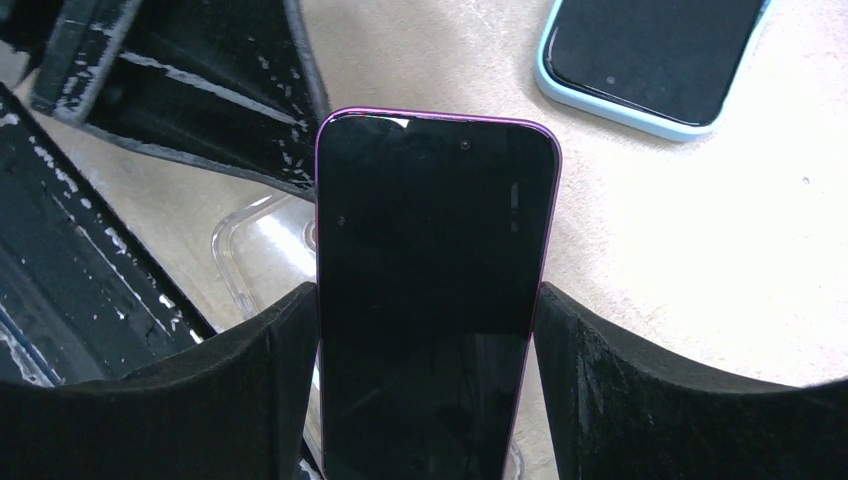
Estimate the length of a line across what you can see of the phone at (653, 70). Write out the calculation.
Actual span ≈ 7.5 cm
Endpoints: (535, 70), (737, 70)
Apparent span = 737 − 535 = 202 px
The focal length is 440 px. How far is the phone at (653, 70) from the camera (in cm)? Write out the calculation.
Distance = focal length × actual span ÷ apparent span = 440 × 7.5 ÷ 202 = 16.3 cm
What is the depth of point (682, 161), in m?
0.17
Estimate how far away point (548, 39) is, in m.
0.17
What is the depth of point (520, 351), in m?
0.14
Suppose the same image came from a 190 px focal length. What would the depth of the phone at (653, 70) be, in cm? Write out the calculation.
Distance = focal length × actual span ÷ apparent span = 190 × 7.5 ÷ 202 = 7.1 cm
